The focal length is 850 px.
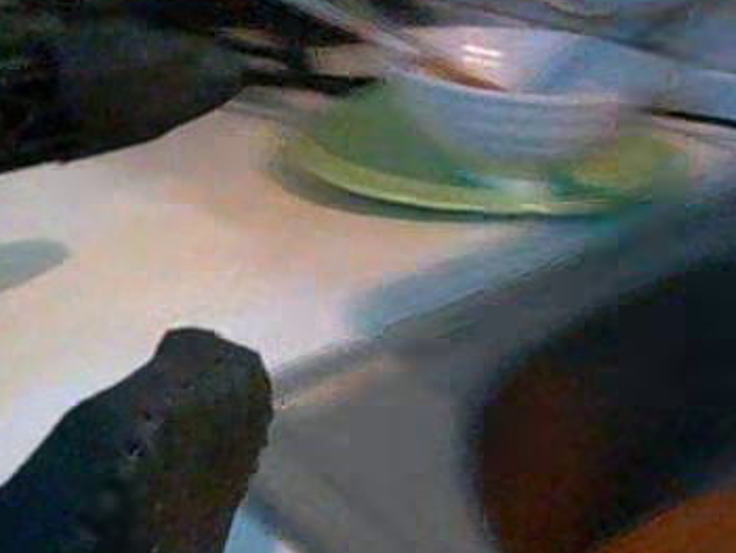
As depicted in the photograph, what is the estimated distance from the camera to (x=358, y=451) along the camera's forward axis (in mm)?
265

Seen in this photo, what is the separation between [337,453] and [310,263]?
13.0cm

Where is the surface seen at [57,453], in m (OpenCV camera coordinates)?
(-0.025, 0.015, 0.073)

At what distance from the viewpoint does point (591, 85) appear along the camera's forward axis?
482mm

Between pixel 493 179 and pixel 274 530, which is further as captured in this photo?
pixel 493 179

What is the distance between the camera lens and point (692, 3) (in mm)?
559

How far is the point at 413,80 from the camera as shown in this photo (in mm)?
417

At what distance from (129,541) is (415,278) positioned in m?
0.300

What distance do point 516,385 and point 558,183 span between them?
0.155 meters

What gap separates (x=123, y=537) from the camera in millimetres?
69

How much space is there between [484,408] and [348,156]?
0.221m

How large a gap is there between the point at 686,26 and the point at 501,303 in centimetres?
33.1

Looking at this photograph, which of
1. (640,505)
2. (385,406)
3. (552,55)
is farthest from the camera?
(552,55)

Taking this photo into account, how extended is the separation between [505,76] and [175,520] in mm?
458

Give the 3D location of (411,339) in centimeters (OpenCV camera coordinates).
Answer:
(1.7, 2.4, 32.2)

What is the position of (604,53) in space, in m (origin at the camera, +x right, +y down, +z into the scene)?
(0.139, -0.131, 0.484)

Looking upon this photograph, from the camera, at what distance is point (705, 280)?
0.402 metres

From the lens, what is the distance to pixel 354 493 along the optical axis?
248 millimetres

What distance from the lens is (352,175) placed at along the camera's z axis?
44.6cm

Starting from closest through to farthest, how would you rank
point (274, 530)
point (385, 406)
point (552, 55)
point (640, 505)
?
point (274, 530) → point (385, 406) → point (640, 505) → point (552, 55)

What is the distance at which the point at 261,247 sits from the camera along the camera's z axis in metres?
0.394

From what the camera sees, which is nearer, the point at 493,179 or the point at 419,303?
the point at 419,303

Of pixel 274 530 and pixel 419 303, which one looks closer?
pixel 274 530
